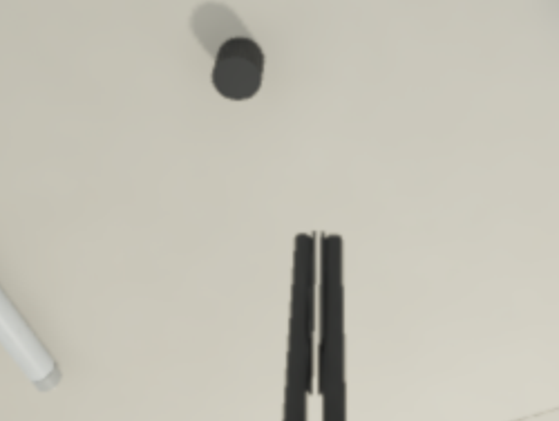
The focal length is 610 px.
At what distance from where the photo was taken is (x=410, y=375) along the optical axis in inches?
13.52

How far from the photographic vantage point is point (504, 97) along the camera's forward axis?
0.737 ft

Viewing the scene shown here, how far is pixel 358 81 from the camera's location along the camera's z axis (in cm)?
22.3

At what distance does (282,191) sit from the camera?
0.853 ft

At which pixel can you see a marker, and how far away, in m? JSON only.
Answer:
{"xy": [1, 316], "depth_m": 0.303}

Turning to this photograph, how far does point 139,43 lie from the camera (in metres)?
0.217

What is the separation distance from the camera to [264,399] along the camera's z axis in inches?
14.30

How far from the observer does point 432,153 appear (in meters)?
0.244

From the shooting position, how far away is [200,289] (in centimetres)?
30.3

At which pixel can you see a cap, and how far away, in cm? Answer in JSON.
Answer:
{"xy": [238, 68], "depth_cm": 20.4}
